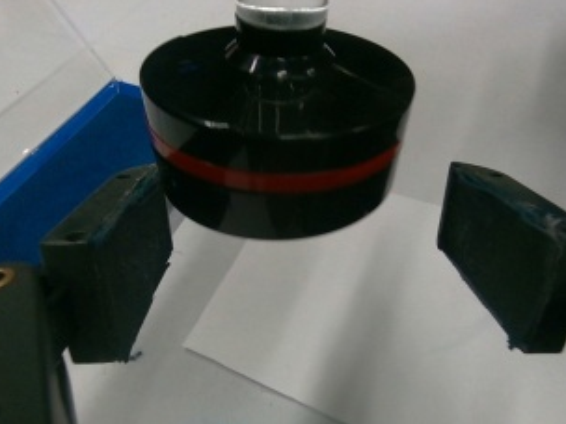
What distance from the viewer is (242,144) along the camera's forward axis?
64 mm

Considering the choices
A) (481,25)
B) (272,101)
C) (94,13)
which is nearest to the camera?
(272,101)

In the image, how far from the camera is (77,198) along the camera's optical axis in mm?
192

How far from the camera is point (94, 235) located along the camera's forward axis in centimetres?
6.9

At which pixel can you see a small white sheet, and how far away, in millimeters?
(375, 346), 152 millimeters

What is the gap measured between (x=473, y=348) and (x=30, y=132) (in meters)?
0.268

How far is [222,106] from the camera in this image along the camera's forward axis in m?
0.067

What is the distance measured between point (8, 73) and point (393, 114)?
32.5cm

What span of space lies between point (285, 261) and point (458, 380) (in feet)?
0.264

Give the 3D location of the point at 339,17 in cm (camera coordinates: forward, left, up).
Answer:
(30.3, -4.3, 14.6)

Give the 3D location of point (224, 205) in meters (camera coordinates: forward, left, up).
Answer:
(0.072, 0.010, 0.001)

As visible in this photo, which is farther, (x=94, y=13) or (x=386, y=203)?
(x=94, y=13)

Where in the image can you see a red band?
(278,181)

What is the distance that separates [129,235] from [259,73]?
0.040 meters

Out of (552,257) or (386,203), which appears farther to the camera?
(386,203)

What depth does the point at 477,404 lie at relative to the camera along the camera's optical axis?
13.6cm

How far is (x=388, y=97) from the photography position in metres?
0.072

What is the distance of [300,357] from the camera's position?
0.497 feet

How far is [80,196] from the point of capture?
0.192m
